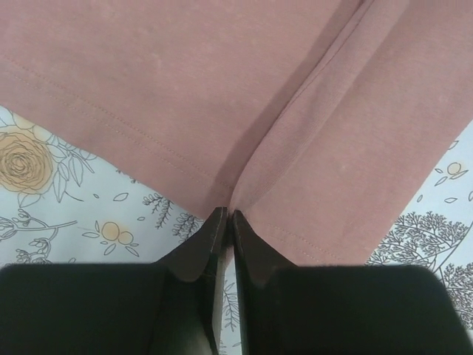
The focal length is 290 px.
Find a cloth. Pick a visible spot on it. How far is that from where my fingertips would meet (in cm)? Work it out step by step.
Where the fingertips would meet: pixel (228, 215), depth: about 14.9 cm
Cloth: pixel (298, 106), depth: about 15.2 cm
Forward = object depth - fingertip depth = 15.2 - 14.9 = 0.3 cm
Right of the fingertips: about 3.7 cm
Down from the fingertips: about -5.6 cm
Straight-line distance = sqrt(forward^2 + right^2 + down^2) = sqrt(0.3^2 + 3.7^2 + (-5.6)^2) = 6.7 cm
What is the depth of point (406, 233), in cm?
17.6
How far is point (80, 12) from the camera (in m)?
0.14
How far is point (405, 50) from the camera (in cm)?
14.5
